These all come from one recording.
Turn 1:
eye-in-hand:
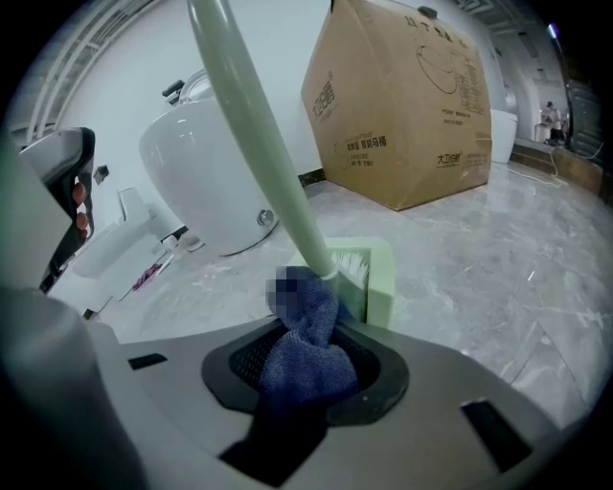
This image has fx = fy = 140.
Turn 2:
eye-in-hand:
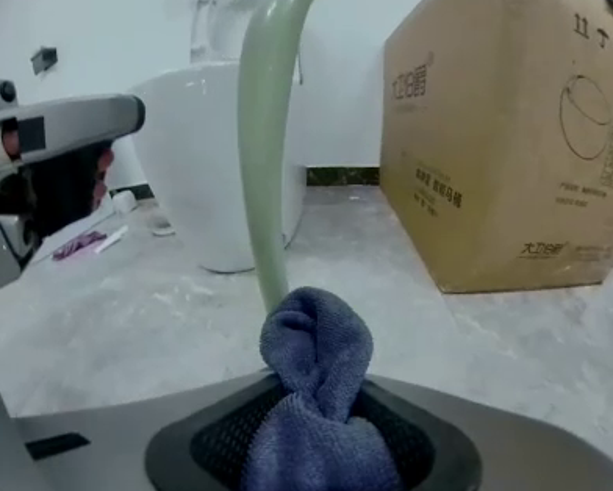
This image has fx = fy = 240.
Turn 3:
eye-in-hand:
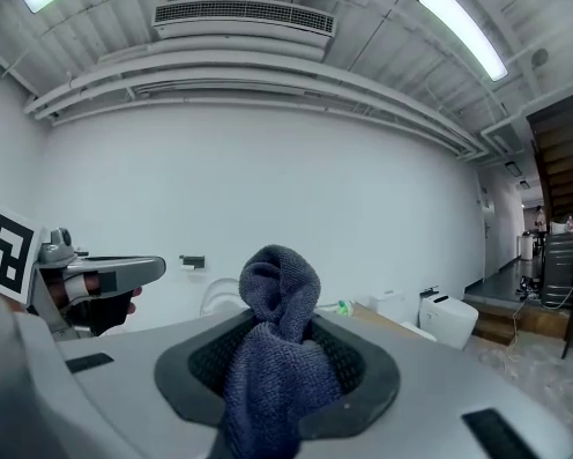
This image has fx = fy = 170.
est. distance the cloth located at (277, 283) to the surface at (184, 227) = 54 in
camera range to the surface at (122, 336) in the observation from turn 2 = 16 in
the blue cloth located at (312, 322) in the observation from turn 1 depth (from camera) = 3 in
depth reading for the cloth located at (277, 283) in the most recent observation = 4 in
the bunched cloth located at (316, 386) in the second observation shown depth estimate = 3 in
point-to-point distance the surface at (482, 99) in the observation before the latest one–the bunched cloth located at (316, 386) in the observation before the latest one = 17 in
